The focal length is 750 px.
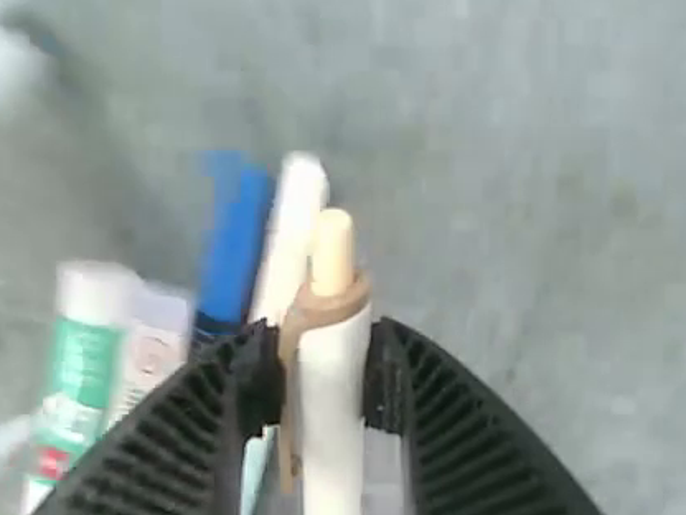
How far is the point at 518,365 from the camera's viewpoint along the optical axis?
0.20m

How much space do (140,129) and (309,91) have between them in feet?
0.16

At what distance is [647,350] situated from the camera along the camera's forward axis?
0.645 ft

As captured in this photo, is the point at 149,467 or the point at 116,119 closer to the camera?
the point at 149,467

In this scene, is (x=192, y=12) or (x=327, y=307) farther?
(x=192, y=12)

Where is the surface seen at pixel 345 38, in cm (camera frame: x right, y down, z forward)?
(0.1, -5.7, 19.5)

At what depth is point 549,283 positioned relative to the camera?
0.647 feet

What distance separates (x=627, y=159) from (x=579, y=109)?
1.8 centimetres

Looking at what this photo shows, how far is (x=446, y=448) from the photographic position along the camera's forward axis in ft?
0.33

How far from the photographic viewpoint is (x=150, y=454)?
0.324ft

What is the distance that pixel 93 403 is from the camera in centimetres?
20.2

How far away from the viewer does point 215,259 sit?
208mm

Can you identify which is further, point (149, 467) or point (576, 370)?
point (576, 370)

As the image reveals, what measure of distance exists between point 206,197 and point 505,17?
92mm

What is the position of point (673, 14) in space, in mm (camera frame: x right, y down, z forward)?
(82, -60, 184)

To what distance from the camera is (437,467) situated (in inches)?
3.85

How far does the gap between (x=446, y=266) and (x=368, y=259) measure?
0.069 ft

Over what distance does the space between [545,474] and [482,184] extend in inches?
4.44

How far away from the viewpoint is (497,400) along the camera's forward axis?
10.9 cm

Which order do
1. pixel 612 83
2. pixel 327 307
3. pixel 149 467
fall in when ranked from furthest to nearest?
pixel 612 83 → pixel 327 307 → pixel 149 467

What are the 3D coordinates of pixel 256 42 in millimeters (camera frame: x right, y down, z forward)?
(-23, -57, 198)

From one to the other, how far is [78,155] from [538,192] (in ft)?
0.41

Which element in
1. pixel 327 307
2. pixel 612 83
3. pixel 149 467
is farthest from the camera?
pixel 612 83
